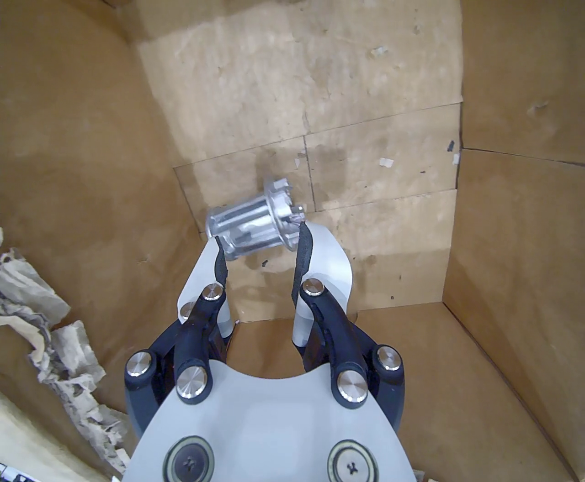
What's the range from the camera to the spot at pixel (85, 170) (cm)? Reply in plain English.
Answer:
The distance between the lens and the spot at pixel (85, 170) is 10.9 centimeters.
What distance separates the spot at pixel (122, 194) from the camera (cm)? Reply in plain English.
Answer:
From the viewpoint of this photo, the spot at pixel (122, 194) is 12.9 centimeters away.
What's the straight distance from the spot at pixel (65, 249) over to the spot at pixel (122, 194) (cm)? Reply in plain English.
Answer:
A string stretched from the spot at pixel (65, 249) to the spot at pixel (122, 194) would measure 4.6 centimeters.
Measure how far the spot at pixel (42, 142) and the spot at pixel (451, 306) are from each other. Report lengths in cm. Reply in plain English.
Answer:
The real-world distance between the spot at pixel (42, 142) and the spot at pixel (451, 306) is approximately 30.7 centimeters.
